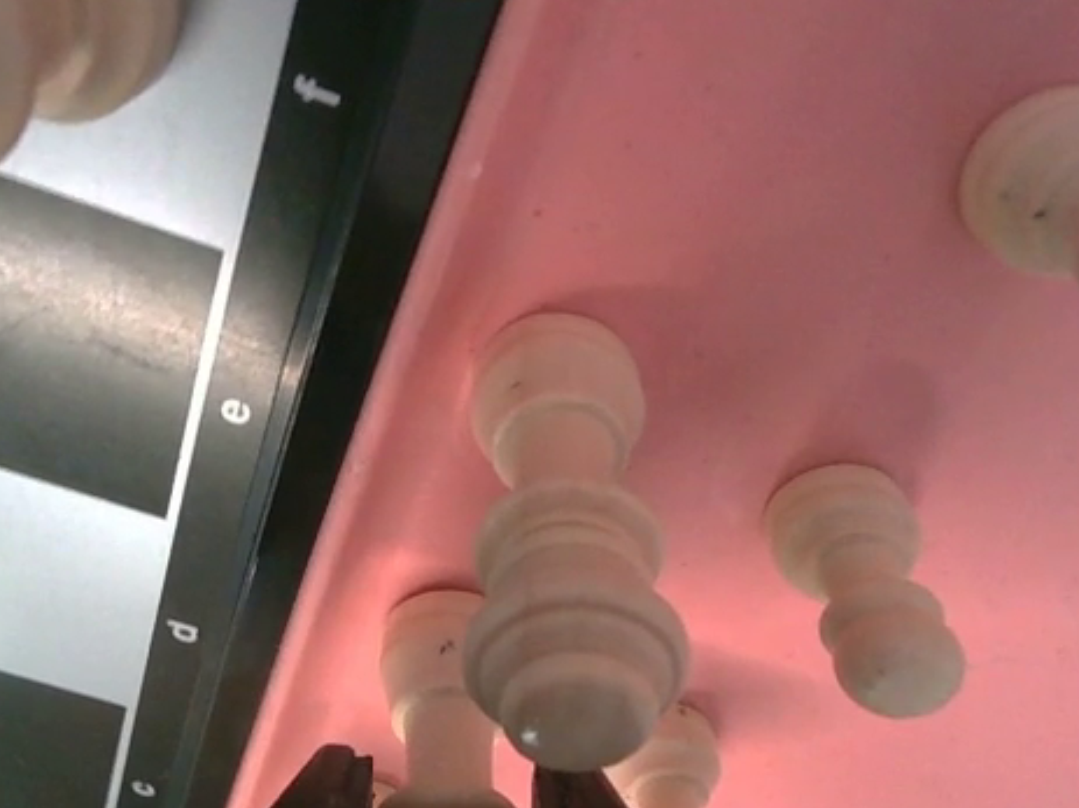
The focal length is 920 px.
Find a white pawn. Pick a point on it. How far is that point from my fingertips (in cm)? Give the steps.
Where the fingertips would meet: at (458, 799), depth ≈ 9.5 cm
White pawn: at (844, 525), depth ≈ 9.8 cm
Forward = object depth − fingertip depth = 9.8 − 9.5 = 0.3 cm
Right of the fingertips ≈ 4.2 cm
Down from the fingertips ≈ -2.9 cm
Distance = √(forward² + right² + down²) = √(0.3² + 4.2² + (-2.9)²) = 5.1 cm
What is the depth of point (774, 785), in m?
0.134
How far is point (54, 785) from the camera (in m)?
0.125
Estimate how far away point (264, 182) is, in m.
0.076
